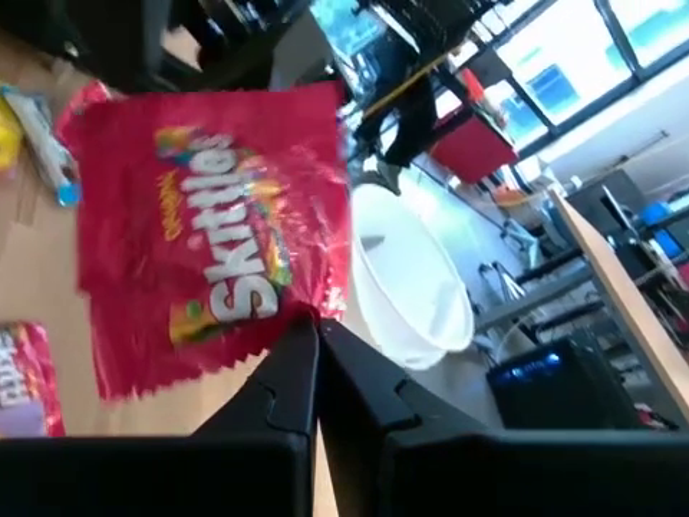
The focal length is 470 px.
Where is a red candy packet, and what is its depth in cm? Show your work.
Location: (214, 213)
Edge pixels: (197, 93), (227, 364)
Size in pixels = √((227 − 197)² + (364 − 93)²) = 273 px
Physical size ≈ 7.4 cm
Distance = focal length × physical size ÷ size in pixels = 470 × 7.4 ÷ 273 = 12.7 cm
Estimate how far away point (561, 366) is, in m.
2.430
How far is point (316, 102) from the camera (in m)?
0.132
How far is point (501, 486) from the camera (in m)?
0.035
